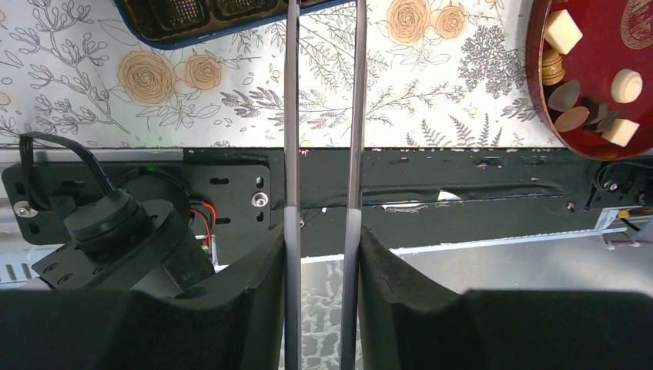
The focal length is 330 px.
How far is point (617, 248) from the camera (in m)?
0.494
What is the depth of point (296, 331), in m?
0.116
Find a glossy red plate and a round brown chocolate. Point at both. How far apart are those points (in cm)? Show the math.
Glossy red plate: at (613, 49), depth ≈ 33.8 cm
Round brown chocolate: at (572, 119), depth ≈ 34.3 cm
Gap in the image plane ≈ 8.0 cm
Depth gap = 34.3 - 33.8 = 0.5 cm
Straight-line distance = √(gap in the image plane² + depth gap²) = √(8.0² + 0.5²) = 8.0 cm
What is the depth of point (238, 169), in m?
0.290
